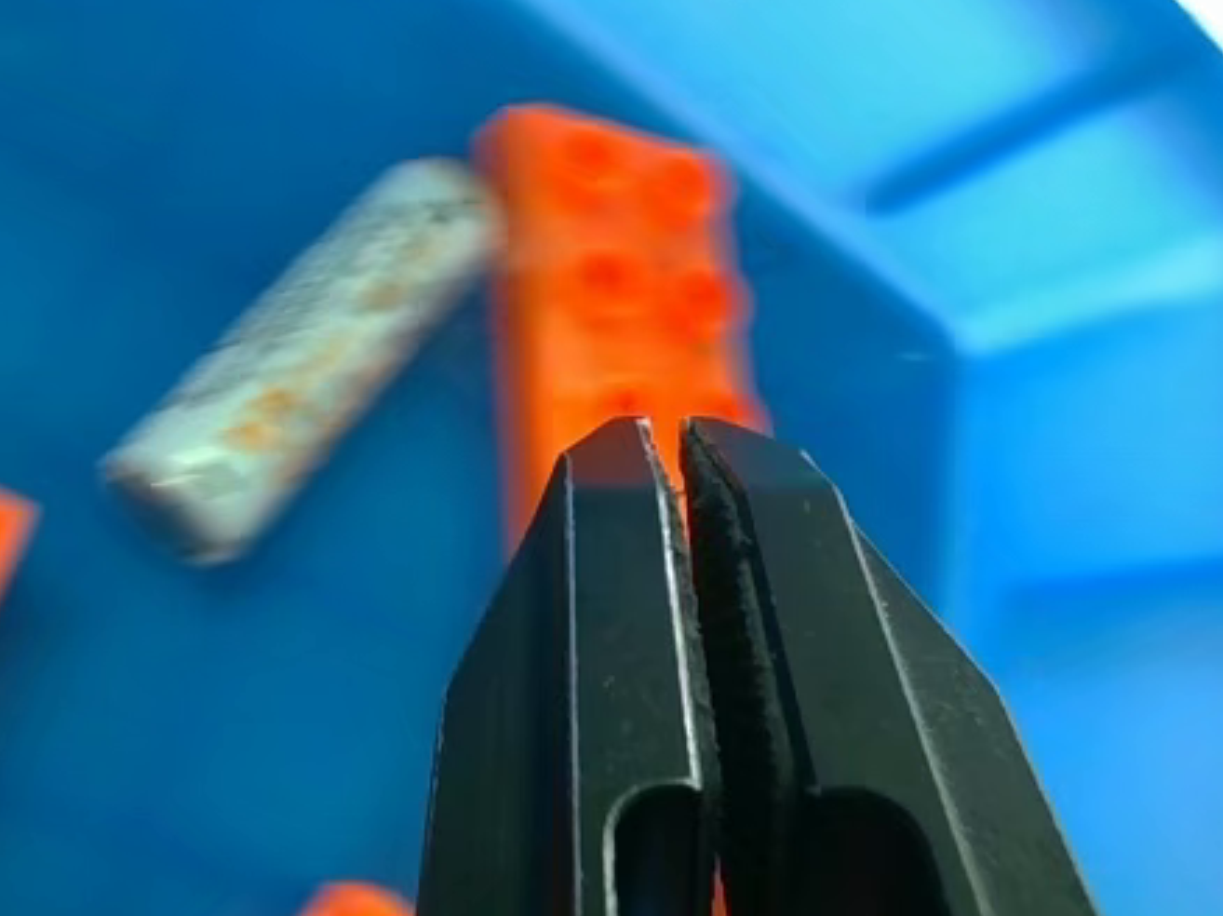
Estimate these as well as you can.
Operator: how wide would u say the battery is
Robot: 0.016 m
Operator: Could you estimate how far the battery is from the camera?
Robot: 0.111 m
